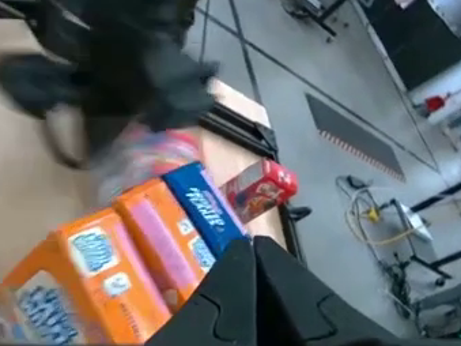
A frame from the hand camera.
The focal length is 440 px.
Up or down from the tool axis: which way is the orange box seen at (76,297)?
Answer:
down
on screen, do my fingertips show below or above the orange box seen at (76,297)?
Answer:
above
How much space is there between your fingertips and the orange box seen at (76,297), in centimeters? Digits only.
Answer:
13.4
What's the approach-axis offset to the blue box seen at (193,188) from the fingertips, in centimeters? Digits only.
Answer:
18.2
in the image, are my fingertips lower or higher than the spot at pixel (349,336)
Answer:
higher
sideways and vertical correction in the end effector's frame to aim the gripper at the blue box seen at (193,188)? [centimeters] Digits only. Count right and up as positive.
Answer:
(-1.8, -5.3)
